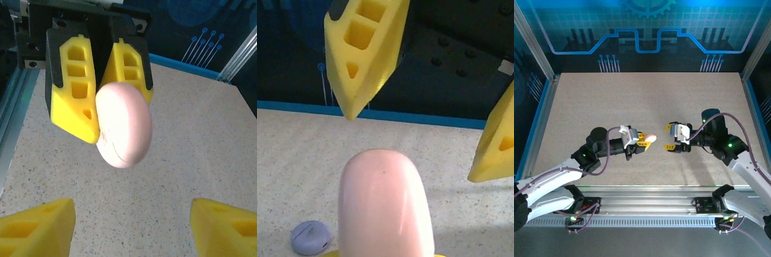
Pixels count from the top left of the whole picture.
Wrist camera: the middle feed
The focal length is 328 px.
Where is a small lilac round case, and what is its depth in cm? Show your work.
Location: (311, 237)
Endpoints: (289, 238), (331, 238)
Span in pixels = 331 - 289 = 42 px
Actual span ~ 5.1 cm
Distance = focal length * actual span / span in pixels = 328 * 5.1 / 42 = 39.8 cm
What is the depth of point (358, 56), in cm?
12.5
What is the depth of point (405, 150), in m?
0.601
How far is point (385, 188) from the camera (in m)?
0.067
